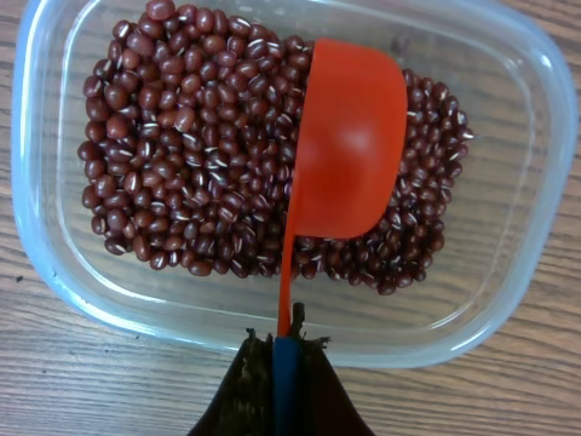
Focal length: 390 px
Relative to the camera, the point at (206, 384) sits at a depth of 21.3 centimetres.
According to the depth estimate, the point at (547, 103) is 18.5 centimetres from the camera.
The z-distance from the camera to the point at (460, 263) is 20.4 centimetres.
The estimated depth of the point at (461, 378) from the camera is 22.3 centimetres.
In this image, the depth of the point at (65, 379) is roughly 20.6 centimetres.
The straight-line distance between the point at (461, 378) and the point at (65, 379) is 21.7 centimetres.
